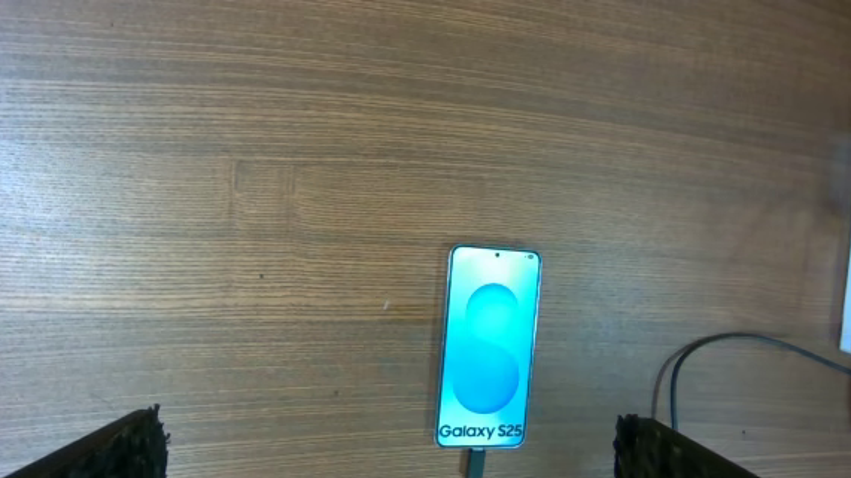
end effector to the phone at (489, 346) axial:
21.8 centimeters
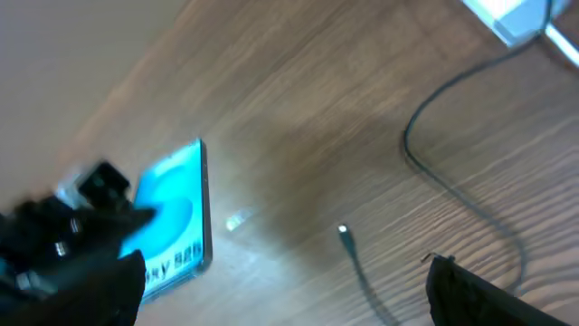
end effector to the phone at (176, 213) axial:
10.1 centimeters
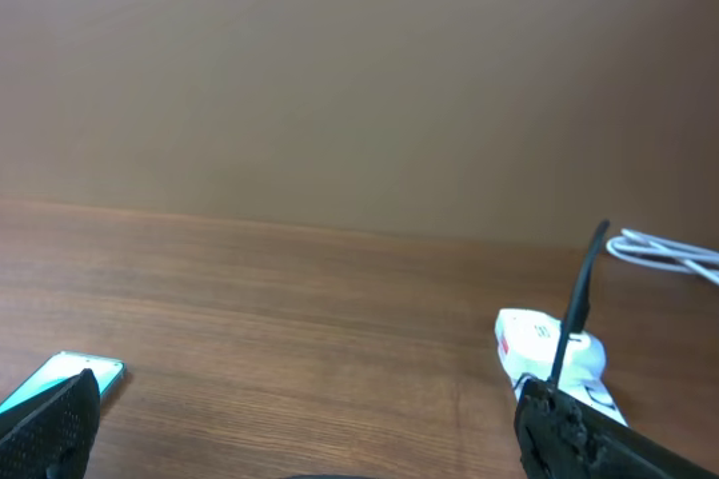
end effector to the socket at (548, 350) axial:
18.7 centimeters
